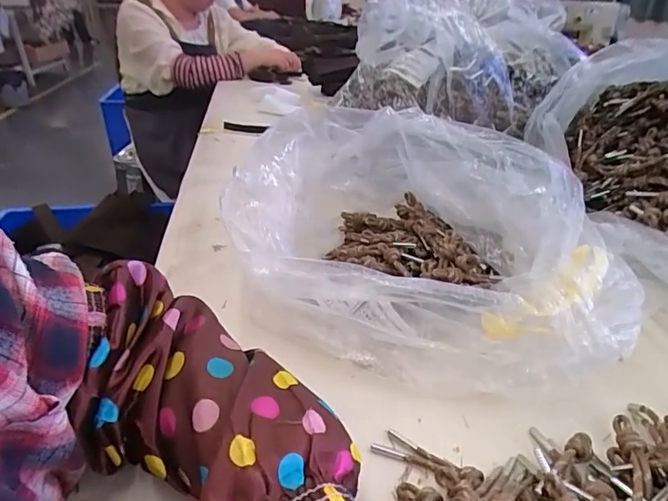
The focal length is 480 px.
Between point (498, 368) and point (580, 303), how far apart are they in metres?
0.08

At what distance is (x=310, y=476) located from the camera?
0.23m

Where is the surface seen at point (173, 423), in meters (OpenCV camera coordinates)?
(-0.092, 0.100, 0.275)

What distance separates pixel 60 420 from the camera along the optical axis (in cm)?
24.1

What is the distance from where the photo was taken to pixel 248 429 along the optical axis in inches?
9.73

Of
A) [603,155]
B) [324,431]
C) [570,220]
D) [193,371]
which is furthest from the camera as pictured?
[603,155]

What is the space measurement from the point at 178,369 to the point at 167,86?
1.57 meters

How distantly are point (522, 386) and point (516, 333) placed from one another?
4.6 centimetres

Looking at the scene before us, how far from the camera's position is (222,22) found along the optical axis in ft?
6.17

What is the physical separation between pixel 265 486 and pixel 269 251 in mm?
255

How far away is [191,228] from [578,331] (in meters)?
0.48

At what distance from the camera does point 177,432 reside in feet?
0.90

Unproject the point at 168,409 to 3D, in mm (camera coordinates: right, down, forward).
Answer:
(-96, 93, 278)

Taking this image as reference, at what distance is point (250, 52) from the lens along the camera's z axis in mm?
1833

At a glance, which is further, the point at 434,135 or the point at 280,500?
the point at 434,135

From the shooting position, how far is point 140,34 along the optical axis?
163.6cm

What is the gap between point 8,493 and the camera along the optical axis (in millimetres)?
198

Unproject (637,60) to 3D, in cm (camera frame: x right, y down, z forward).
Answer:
(27.1, -17.0, 42.1)

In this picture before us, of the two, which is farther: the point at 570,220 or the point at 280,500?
the point at 570,220

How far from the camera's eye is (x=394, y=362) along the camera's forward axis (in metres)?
0.40

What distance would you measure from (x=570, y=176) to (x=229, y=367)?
34.4 cm

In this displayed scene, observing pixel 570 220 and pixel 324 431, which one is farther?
pixel 570 220

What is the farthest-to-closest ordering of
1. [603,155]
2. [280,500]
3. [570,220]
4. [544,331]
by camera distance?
1. [603,155]
2. [570,220]
3. [544,331]
4. [280,500]
